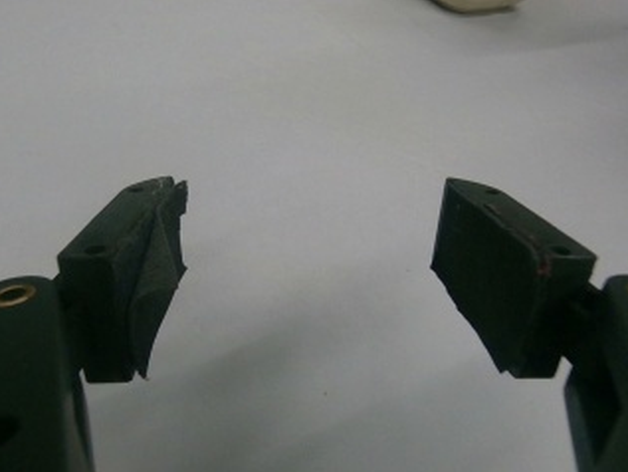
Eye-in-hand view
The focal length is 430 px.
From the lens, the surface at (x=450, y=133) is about 216 millimeters away.
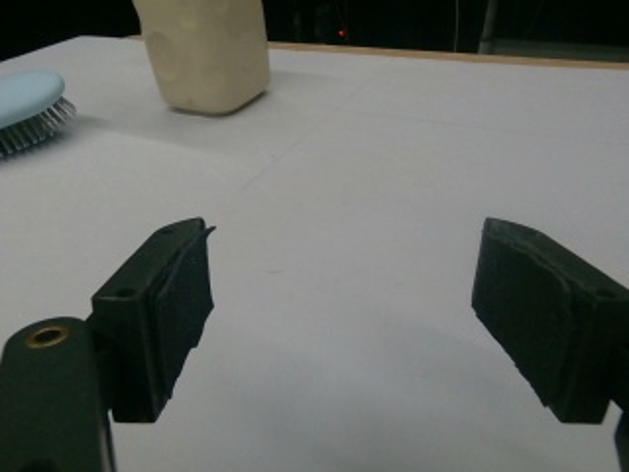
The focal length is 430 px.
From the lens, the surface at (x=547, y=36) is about 1412 millimeters away.
